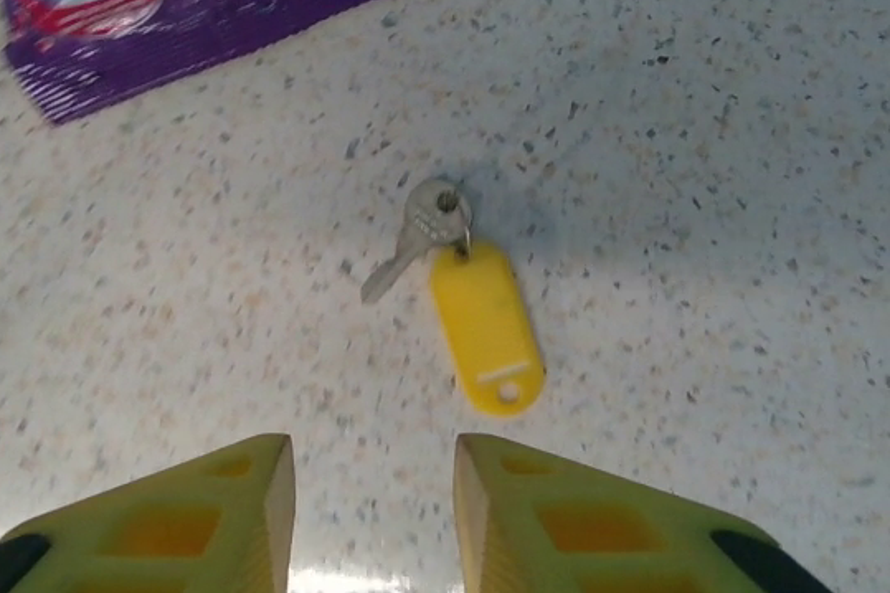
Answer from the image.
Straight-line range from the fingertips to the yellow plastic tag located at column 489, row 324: 85 millimetres.
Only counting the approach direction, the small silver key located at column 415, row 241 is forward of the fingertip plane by 87 millimetres.
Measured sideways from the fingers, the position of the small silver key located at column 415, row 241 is 12 millimetres right.
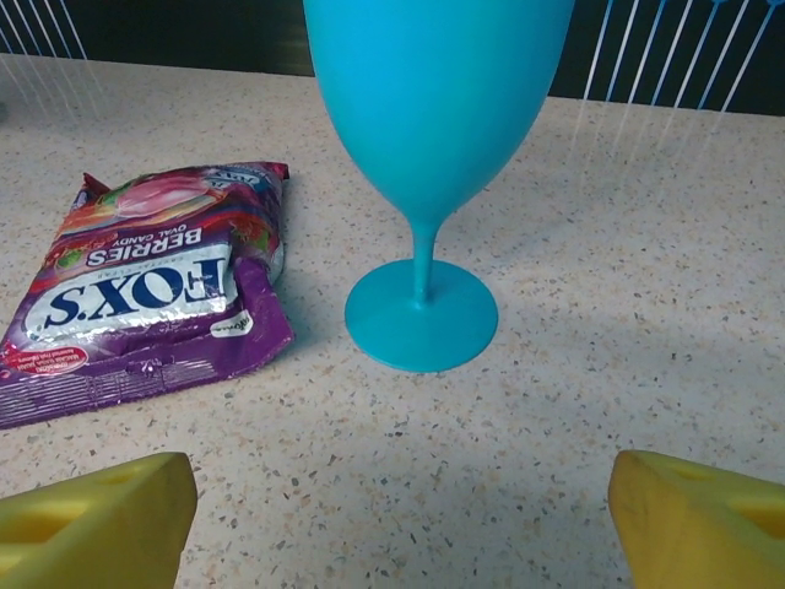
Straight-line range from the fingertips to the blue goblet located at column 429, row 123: 94 millimetres.
